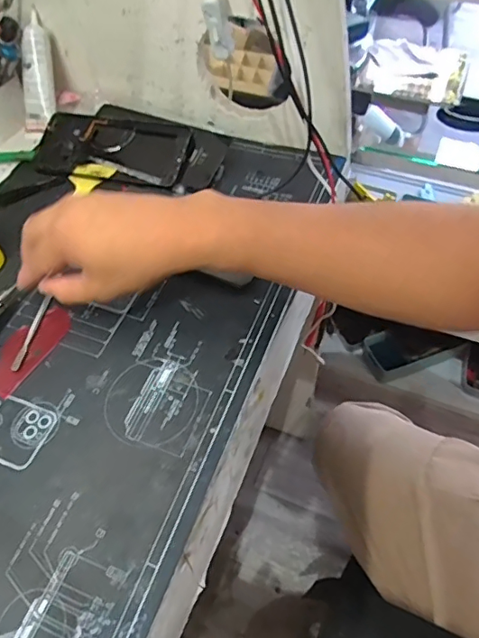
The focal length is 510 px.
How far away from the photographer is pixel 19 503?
0.350 metres

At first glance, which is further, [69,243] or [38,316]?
[38,316]

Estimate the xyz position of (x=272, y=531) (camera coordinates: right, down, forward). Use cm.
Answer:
(6.9, 44.3, 107.3)

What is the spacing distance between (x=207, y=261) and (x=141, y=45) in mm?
291

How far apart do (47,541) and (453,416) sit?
1065 mm

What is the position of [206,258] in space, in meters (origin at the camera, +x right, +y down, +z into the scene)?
(-0.024, -0.043, 0.361)

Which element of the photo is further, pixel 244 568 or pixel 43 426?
pixel 244 568

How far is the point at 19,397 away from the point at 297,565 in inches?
32.53

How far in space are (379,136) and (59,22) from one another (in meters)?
0.914

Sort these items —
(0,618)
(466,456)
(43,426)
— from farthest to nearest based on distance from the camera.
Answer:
1. (466,456)
2. (43,426)
3. (0,618)

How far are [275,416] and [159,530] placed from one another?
2.734ft

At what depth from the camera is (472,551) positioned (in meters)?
0.484

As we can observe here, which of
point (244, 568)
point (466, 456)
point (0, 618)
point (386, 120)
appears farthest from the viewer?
point (386, 120)

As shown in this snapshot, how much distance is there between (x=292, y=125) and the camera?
0.525 metres

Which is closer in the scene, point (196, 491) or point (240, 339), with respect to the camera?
point (196, 491)

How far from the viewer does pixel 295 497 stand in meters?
1.109

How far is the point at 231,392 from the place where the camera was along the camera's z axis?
0.392m

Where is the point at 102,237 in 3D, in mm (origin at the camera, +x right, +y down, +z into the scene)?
(-96, -57, 357)

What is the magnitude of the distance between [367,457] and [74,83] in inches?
21.49

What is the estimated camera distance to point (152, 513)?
0.343 meters

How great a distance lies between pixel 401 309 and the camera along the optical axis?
36.4 cm

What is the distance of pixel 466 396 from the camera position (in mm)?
1182

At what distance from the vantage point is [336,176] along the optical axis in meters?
0.491
